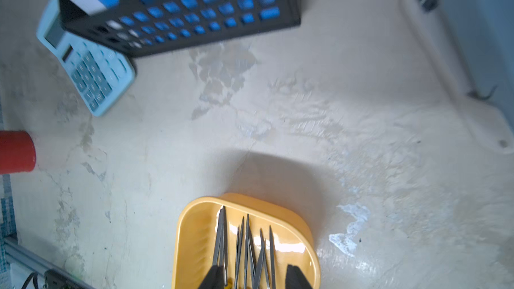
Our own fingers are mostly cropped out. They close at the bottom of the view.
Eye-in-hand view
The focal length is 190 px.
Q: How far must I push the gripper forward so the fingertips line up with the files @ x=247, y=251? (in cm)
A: 13 centimeters.
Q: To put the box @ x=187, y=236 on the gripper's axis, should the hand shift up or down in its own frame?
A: In the gripper frame, the vertical direction toward the box @ x=187, y=236 is down.
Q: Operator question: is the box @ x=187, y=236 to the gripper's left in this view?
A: Yes.
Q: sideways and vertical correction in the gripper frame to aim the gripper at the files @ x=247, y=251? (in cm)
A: It's 1 centimeter to the left and 13 centimeters down.
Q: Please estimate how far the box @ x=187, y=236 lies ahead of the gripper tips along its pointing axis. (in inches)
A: 5 inches.
